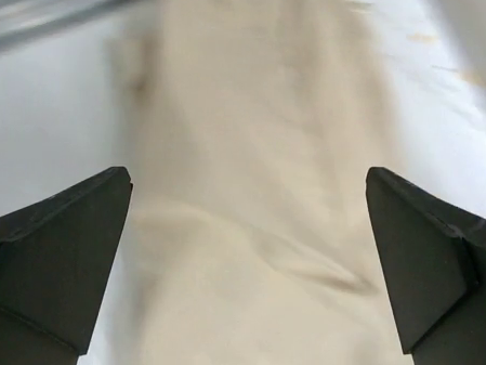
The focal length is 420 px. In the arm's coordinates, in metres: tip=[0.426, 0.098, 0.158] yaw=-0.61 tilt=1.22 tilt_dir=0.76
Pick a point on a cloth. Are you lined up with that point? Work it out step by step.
Cloth: at (247, 135)
Where the gripper would land if lowered vertically: (156, 210)
Offset right in the image: about 0.061 m
Offset up in the image: about 0.055 m
Image right, in the arm's axes = (cos(yaw), sin(yaw)) = (cos(-0.61), sin(-0.61)) = (0.820, -0.573)
Image up, in the arm's axes = (-sin(yaw), cos(yaw)) = (0.573, 0.820)
Move = offset right * image right + offset up * image up = 0.061 * (0.820, -0.573) + 0.055 * (0.573, 0.820) = (0.082, 0.010) m
Target = tip + move = (0.426, 0.098) + (0.082, 0.010) = (0.508, 0.108) m
Length of the move = sqrt(0.082^2 + 0.010^2) = 0.083 m
Lined up (within 0.02 m)? 0.083 >= 0.02, so no
